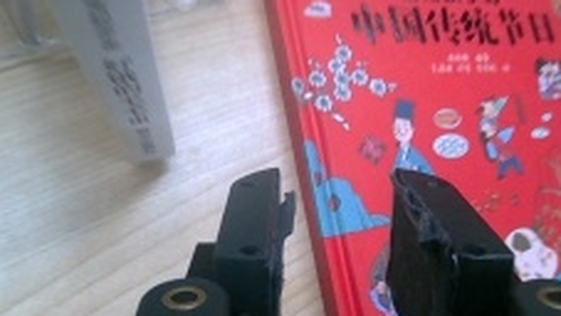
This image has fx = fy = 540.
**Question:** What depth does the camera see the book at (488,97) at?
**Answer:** 0.238 metres or so.

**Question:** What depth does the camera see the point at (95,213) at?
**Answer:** 0.180 metres or so.

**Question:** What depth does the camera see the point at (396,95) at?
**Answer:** 0.222 metres or so.

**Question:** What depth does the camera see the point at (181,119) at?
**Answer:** 0.200 metres or so.

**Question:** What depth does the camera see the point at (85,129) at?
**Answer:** 0.188 metres or so.

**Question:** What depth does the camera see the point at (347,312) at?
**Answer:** 0.186 metres or so.

